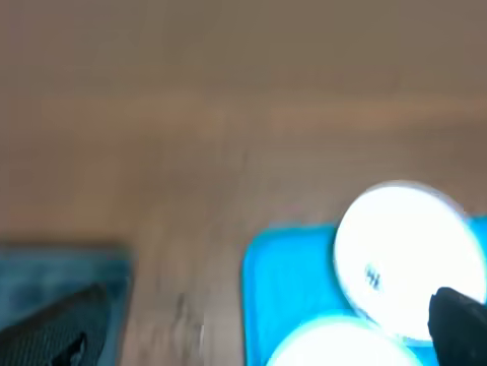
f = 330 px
How much more must the gripper move forward for its fingers to be level with the tray at (289,275)? Measure in meters. -> 0.244 m
Compute the lateral displacement of the tray at (289,275) from the center of the fingertips. Measure in meters. -> 0.025 m to the right
